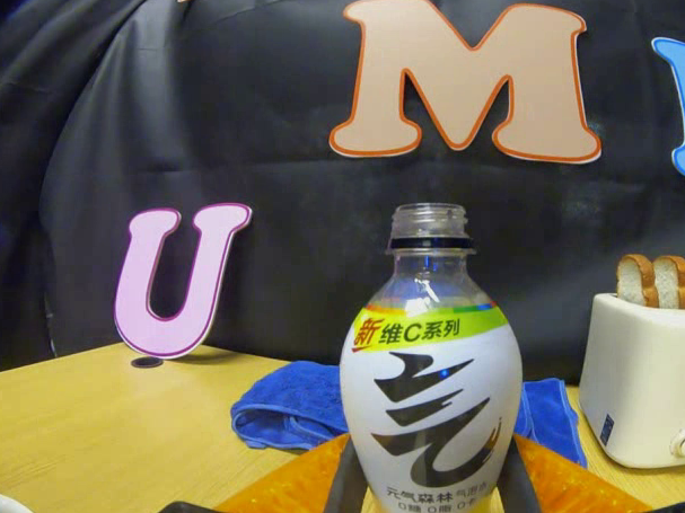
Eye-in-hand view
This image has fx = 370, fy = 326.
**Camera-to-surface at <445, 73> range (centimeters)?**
44.1

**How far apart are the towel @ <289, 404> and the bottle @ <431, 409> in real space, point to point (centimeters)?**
27.1

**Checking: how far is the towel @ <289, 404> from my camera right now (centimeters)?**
32.2

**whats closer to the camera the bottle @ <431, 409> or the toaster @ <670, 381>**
bottle

